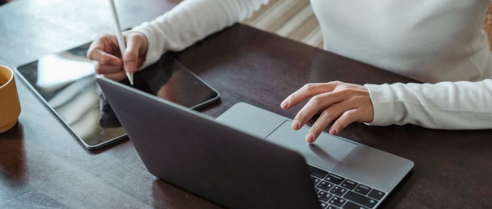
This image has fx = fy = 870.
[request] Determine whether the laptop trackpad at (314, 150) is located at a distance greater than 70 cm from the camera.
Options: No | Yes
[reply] Yes
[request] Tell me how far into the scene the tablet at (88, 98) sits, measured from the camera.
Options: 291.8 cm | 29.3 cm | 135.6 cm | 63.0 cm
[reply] 135.6 cm
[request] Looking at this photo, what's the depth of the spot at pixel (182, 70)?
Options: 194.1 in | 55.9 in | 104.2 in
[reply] 55.9 in
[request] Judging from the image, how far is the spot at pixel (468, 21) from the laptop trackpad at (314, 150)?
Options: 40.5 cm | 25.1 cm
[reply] 40.5 cm
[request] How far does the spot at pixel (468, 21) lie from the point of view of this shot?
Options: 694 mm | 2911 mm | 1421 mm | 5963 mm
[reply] 1421 mm
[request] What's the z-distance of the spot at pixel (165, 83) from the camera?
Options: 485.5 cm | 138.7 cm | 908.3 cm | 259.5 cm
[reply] 138.7 cm
